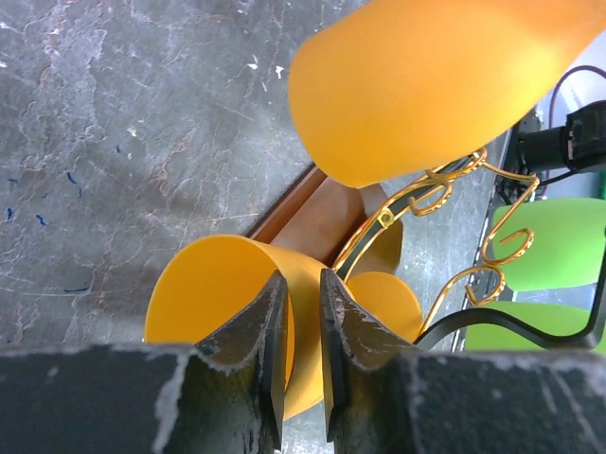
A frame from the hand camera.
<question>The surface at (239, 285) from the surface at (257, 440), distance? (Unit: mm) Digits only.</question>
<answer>102</answer>
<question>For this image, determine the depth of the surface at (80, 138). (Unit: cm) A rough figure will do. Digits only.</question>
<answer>21</answer>
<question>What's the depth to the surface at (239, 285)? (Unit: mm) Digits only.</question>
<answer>165</answer>
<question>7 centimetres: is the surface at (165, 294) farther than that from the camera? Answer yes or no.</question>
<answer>Yes.</answer>
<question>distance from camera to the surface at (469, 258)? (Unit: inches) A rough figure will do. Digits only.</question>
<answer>19</answer>
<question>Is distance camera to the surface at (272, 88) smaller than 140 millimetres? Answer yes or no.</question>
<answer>No.</answer>
